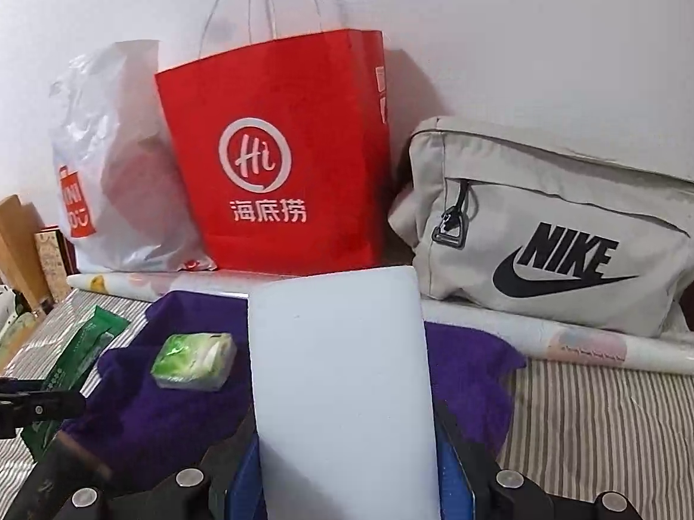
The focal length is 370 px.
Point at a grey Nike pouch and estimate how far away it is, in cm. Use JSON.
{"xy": [558, 231], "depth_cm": 27.9}
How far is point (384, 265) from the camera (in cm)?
42.0
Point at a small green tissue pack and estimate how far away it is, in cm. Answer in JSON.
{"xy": [194, 361], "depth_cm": 31.6}
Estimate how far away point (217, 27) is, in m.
0.35
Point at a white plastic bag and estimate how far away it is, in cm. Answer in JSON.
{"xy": [116, 177], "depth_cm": 35.5}
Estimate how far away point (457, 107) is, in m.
0.36
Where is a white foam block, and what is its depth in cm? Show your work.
Pixel: (343, 409)
Edge pixels: (256, 422), (431, 402)
Size in the image = sqrt((431 - 256)^2 + (422 - 402)^2) = 176 px
Actual size ≈ 5.1 cm
Distance from the camera = focal length * actual size / size in the image = 370 * 5.1 / 176 = 10.7 cm
